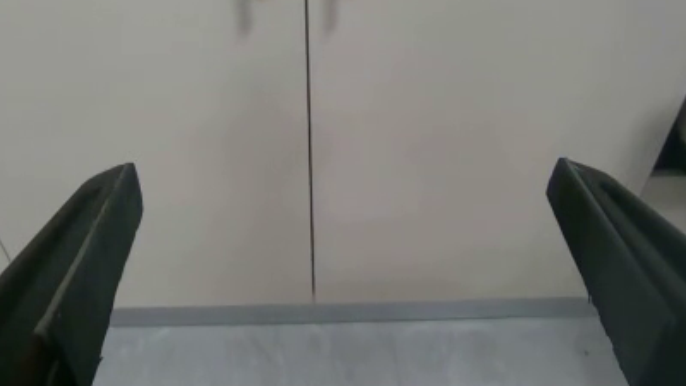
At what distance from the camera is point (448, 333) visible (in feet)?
2.932

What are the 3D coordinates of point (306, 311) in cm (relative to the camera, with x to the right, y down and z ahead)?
(-5.9, 18.7, 87.8)

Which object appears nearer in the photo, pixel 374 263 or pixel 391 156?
pixel 391 156

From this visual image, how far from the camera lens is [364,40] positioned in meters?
0.557

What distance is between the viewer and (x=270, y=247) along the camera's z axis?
0.727 metres

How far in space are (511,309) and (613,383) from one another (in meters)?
0.173

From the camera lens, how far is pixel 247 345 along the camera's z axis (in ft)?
2.817

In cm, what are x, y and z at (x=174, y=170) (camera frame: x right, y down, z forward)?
(-19.6, -2.5, 63.9)

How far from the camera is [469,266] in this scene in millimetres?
773

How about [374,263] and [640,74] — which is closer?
[640,74]

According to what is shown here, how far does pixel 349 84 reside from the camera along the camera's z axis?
1.927 ft

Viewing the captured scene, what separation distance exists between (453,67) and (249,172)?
253 millimetres

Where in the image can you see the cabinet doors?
[309,78]

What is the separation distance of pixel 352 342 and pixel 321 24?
0.515 m

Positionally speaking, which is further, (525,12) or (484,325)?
(484,325)

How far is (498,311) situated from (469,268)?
0.575 feet

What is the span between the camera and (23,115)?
580mm

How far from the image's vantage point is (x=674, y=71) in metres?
0.604
